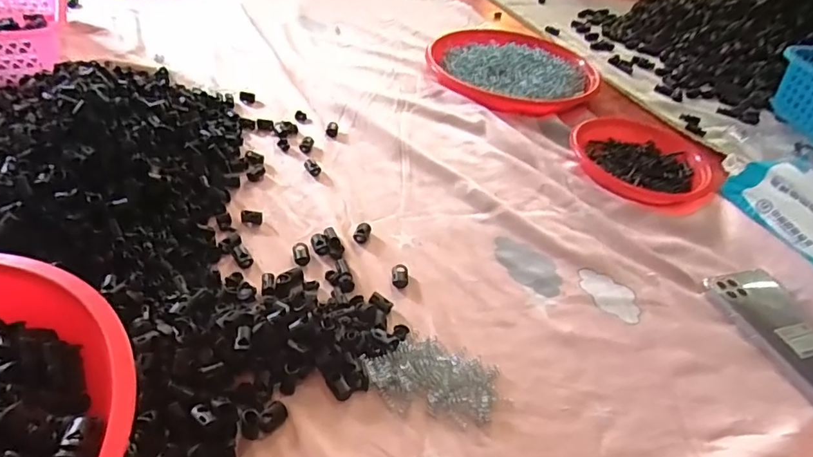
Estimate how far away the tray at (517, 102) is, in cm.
78.2
